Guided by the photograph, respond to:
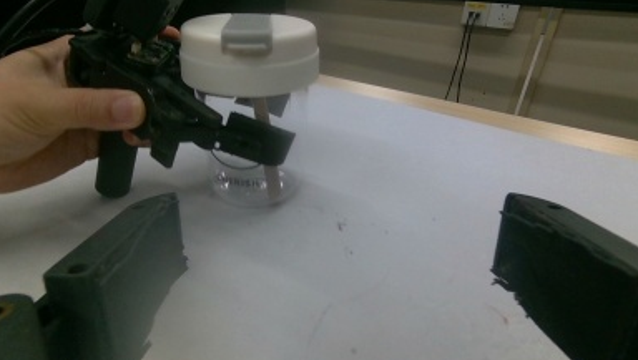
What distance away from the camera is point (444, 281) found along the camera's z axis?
0.199m

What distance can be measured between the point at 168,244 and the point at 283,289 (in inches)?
4.56

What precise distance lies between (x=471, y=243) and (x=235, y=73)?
170 millimetres

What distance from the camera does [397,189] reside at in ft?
0.891

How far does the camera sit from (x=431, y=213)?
0.249m

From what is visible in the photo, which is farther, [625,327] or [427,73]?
[427,73]

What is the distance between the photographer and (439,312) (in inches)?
7.11

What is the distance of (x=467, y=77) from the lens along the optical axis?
1.408m

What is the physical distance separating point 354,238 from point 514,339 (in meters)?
0.097

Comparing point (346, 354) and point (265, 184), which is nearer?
point (346, 354)

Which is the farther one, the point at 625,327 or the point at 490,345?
the point at 490,345

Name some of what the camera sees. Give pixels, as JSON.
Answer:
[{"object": "clear jar", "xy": [250, 165]}]

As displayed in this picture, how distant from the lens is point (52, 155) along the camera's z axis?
0.667 ft

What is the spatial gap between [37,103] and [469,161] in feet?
0.981

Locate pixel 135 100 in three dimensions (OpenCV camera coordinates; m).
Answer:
(-0.087, -0.038, 0.168)

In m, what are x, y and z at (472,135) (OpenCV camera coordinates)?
(0.148, -0.043, 0.354)

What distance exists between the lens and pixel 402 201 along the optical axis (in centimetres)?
26.0

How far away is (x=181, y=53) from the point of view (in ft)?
0.622
